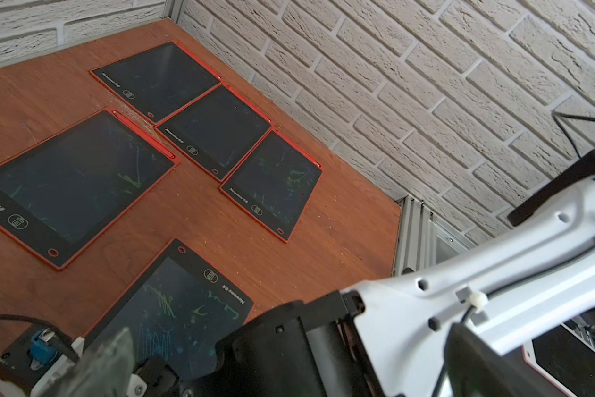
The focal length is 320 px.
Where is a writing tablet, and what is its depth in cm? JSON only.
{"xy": [58, 191], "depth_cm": 40.1}
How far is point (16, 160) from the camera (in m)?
0.401
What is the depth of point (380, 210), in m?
0.693
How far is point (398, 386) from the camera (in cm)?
15.2
